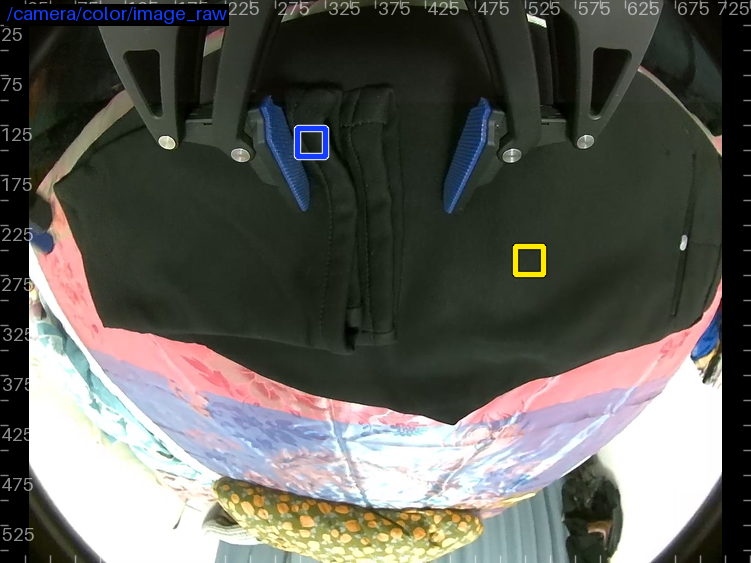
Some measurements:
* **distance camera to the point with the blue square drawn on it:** 9.0 cm
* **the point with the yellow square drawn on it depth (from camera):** 11.6 cm
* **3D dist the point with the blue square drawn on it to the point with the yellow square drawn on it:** 11.2 cm
